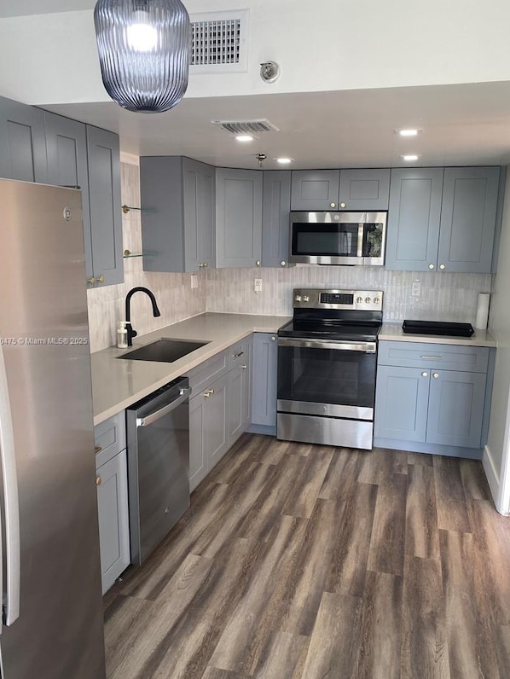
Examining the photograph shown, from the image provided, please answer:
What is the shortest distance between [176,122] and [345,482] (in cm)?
253

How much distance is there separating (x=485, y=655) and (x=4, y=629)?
1856 mm

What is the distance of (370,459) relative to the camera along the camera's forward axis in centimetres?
406

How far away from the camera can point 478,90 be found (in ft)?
6.28

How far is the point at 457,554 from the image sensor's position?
2.87m

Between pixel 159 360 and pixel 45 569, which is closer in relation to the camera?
pixel 45 569

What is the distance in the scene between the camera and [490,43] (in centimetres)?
178

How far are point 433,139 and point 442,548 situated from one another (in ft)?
7.30

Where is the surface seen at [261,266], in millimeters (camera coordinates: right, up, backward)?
(54, 622, -4550)

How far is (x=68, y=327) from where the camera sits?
5.06 feet

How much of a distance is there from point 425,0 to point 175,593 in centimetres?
262

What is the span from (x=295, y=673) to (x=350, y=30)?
2.39 metres

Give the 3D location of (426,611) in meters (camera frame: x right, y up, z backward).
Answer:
(0.78, -1.23, -2.42)

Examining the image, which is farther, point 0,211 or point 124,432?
point 124,432

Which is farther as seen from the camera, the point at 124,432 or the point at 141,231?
the point at 141,231

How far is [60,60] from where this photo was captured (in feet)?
7.05

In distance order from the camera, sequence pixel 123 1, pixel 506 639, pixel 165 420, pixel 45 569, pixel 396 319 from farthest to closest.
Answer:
pixel 396 319
pixel 165 420
pixel 506 639
pixel 45 569
pixel 123 1

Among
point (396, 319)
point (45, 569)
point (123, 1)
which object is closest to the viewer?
point (123, 1)

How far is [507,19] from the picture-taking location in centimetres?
176

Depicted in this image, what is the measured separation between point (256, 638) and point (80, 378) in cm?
141

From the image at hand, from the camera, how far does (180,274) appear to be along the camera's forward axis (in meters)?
4.45

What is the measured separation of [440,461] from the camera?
13.3 feet

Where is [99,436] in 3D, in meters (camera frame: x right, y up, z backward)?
(-0.65, -0.41, -2.23)
